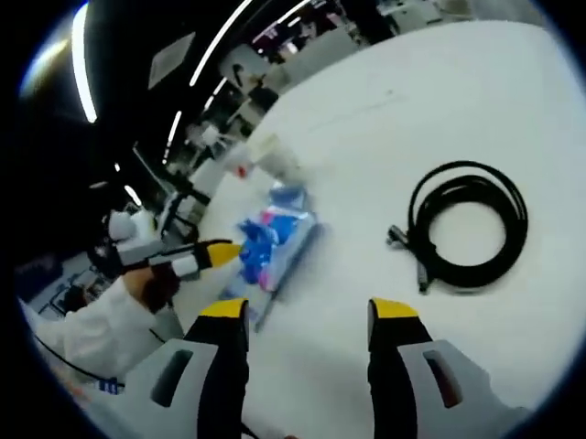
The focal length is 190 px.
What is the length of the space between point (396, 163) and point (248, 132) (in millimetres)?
4921

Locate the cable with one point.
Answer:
(467, 224)

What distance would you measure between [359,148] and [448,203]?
0.165m

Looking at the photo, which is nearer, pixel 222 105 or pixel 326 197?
pixel 326 197

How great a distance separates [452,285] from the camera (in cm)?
11.0

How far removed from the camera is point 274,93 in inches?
117.66

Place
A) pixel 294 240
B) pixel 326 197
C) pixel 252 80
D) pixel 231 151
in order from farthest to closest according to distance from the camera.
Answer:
pixel 252 80
pixel 231 151
pixel 326 197
pixel 294 240

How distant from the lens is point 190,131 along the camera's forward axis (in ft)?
13.503

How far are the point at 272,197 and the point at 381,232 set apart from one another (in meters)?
0.203

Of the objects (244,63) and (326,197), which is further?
(244,63)

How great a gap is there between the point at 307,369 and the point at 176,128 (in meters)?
5.547

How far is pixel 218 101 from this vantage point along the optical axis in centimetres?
392.2

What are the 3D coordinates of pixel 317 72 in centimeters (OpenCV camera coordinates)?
(7.9, -79.0, 87.3)

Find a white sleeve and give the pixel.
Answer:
(101, 320)

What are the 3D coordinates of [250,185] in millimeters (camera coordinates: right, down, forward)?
(-140, -77, 499)

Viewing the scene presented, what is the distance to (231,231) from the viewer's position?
43.3 cm

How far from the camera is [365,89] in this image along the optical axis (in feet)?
1.198

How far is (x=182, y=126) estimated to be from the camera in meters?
3.965

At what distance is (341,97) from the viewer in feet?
1.381

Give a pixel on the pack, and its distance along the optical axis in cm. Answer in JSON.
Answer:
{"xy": [275, 240], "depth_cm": 21.0}
